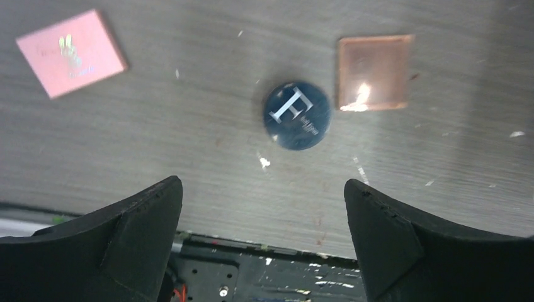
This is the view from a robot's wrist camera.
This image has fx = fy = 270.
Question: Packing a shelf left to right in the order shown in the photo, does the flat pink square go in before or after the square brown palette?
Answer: Before

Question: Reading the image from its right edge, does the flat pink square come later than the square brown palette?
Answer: Yes

